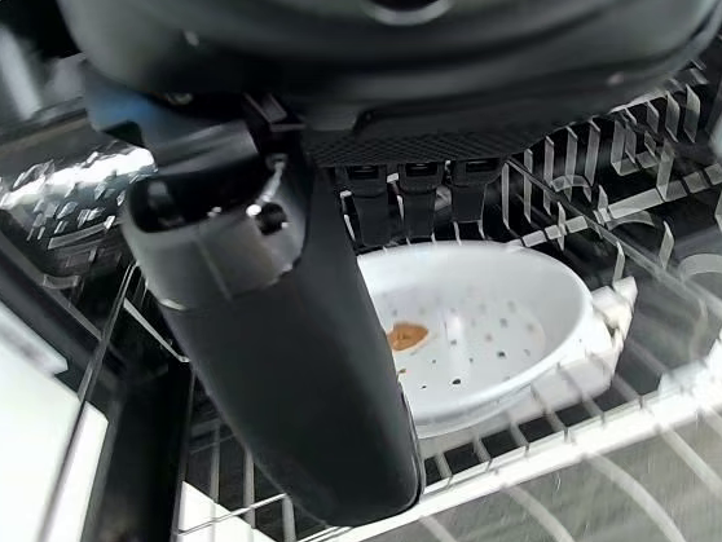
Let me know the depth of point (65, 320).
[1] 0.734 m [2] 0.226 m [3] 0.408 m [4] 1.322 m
[2]
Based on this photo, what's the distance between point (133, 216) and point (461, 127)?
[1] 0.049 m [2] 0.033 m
[1]
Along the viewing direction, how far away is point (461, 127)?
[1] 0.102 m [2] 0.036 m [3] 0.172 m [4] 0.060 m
[4]
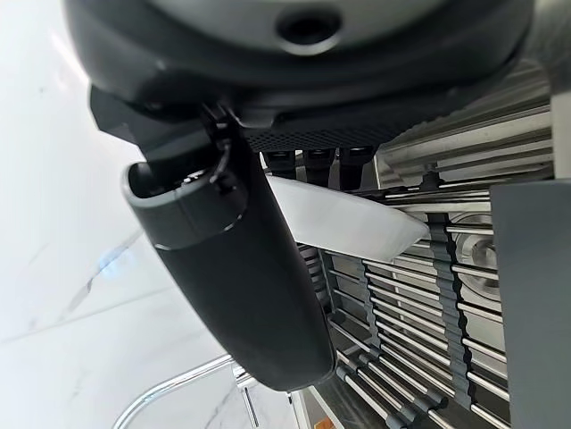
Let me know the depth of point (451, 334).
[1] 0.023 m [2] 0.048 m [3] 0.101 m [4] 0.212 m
[4]
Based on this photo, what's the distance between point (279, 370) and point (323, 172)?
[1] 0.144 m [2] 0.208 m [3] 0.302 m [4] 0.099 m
[4]
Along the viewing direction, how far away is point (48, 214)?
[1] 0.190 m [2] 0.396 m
[2]
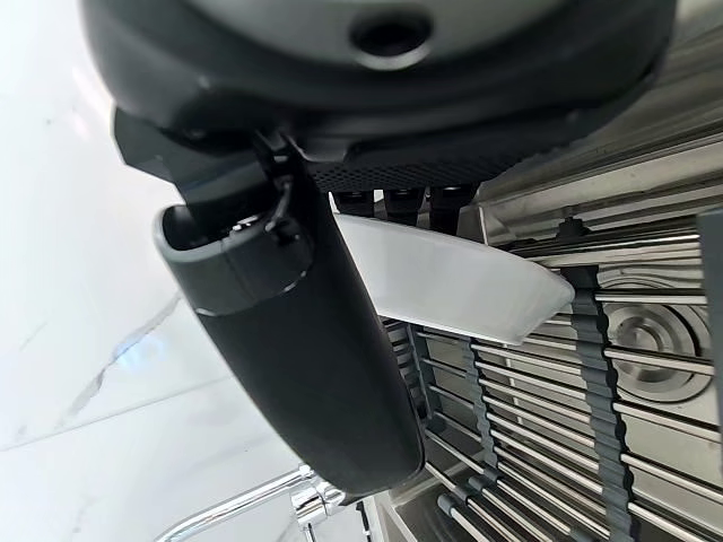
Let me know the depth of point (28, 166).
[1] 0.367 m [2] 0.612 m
[1]
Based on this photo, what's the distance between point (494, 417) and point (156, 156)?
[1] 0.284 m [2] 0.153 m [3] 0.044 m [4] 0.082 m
[1]
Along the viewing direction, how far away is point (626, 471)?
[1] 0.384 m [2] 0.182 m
[2]
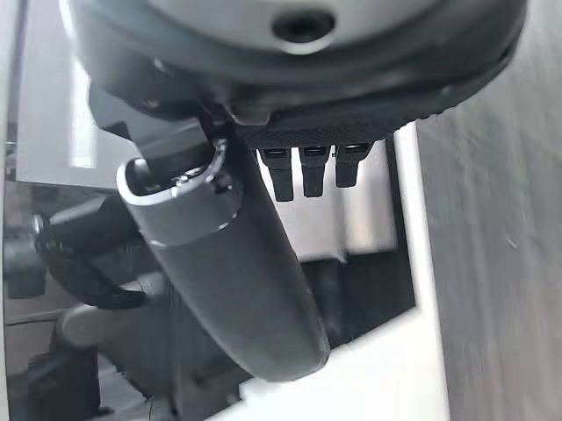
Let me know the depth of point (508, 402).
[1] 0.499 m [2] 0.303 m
[1]
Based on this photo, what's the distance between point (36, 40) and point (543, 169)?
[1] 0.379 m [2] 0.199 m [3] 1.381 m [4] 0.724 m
[4]
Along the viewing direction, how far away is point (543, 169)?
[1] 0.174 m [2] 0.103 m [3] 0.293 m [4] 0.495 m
[4]
